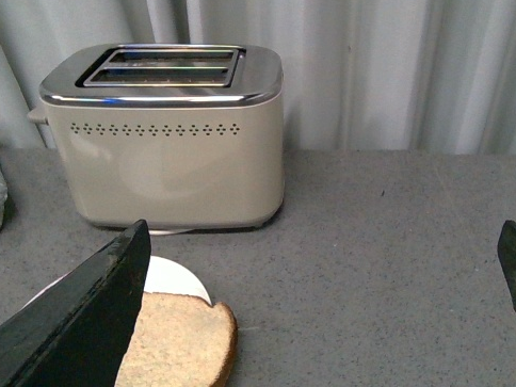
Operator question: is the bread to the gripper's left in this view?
yep
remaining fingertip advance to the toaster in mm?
288 mm
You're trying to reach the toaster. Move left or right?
left
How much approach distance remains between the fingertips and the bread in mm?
143 mm
